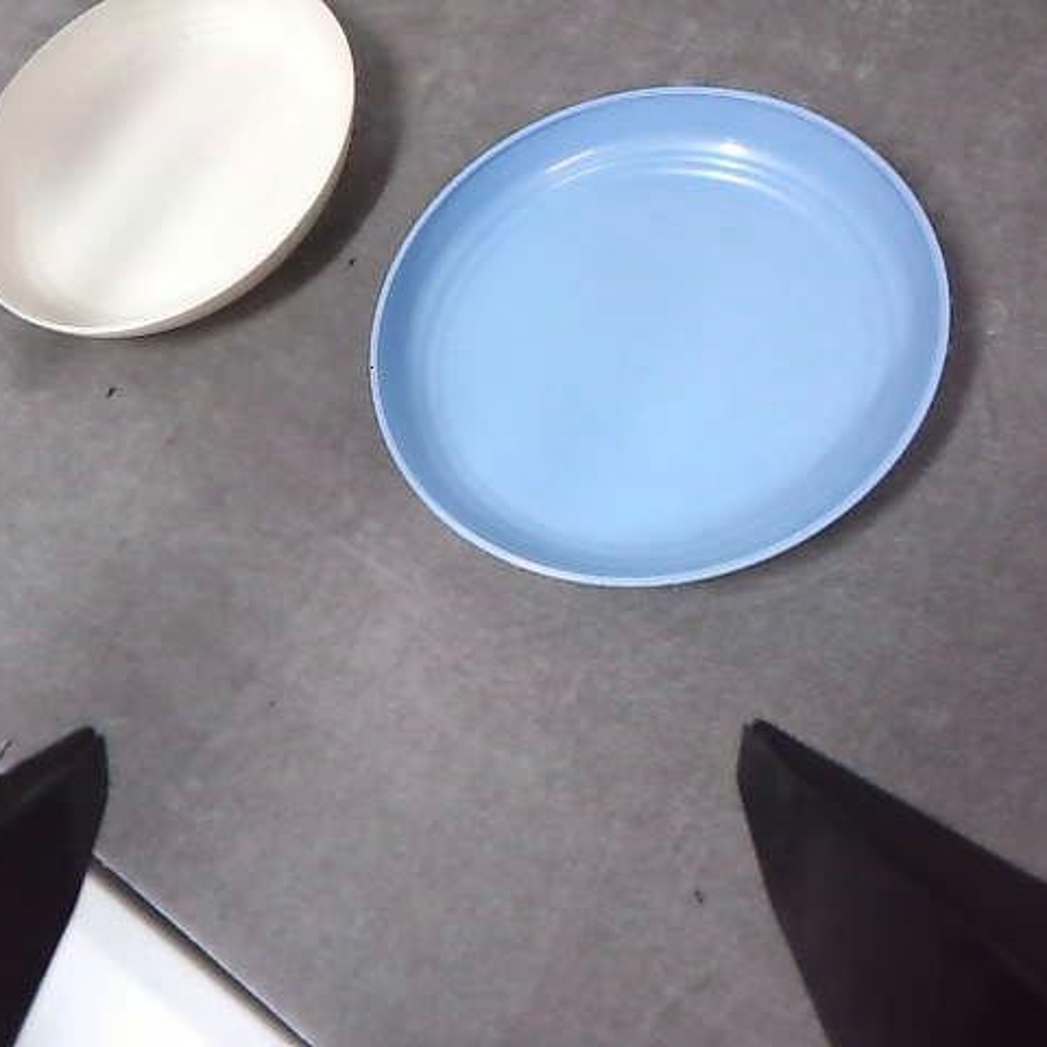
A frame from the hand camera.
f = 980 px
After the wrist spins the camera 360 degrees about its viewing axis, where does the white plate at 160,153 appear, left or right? left
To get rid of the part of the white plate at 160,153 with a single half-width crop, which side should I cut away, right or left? left
